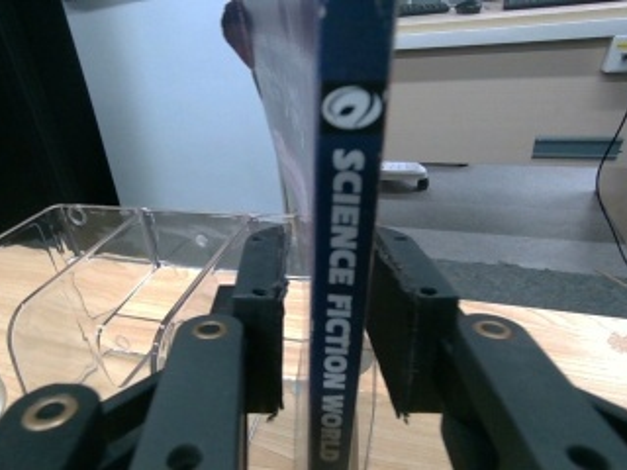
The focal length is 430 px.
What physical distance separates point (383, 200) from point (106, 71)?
1210mm

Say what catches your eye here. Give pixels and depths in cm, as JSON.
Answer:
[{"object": "organizer", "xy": [71, 294], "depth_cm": 28.9}]

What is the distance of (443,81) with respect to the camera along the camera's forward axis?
4.123 feet

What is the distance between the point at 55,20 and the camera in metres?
1.331

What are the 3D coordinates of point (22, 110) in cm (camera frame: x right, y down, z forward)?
(-97.6, -41.8, 136.5)

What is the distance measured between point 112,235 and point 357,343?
27.2 cm

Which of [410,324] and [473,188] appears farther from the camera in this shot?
[473,188]

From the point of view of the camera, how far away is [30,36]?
132.3 centimetres

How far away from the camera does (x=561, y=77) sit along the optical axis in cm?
115.4

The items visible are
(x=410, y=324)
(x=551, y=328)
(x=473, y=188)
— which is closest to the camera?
(x=410, y=324)

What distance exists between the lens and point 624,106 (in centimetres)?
114.1

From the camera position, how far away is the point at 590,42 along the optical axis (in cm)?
109.2

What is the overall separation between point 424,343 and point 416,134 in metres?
1.372

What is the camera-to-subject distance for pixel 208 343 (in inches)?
2.65

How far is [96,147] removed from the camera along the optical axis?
60.19 inches

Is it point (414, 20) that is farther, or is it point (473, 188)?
point (473, 188)

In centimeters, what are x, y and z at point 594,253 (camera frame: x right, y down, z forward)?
(91.8, 6.1, 144.0)

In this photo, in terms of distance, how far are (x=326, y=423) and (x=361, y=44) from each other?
6.1 cm
